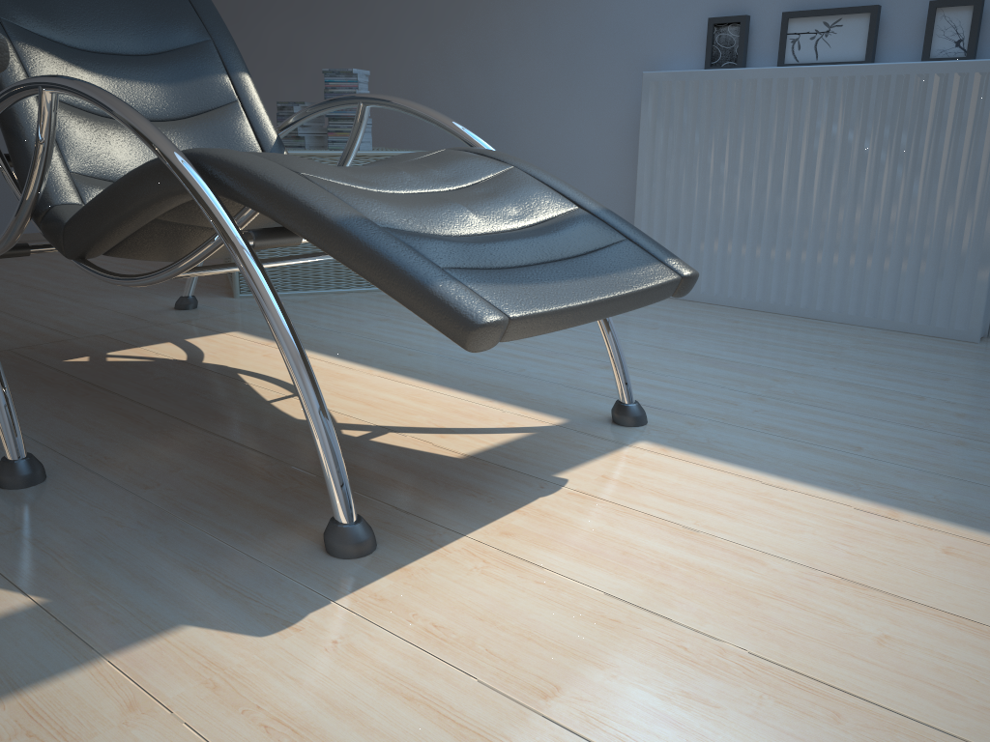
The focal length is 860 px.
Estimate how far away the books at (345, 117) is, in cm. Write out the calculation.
Edges: (340, 68), (342, 150)
True span ≈ 30.9 cm
Span in pixels = √((342 - 340)² + (150 - 68)²) = 82 px
Distance from the camera = focal length × true span / span in pixels = 860 × 30.9 / 82 = 324.1 cm
